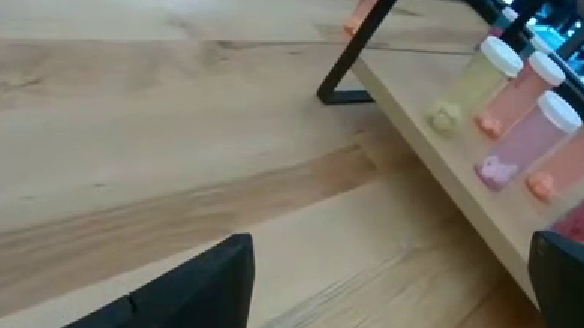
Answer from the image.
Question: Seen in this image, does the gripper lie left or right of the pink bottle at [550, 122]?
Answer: Left

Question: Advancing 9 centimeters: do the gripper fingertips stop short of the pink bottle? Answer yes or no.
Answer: Yes

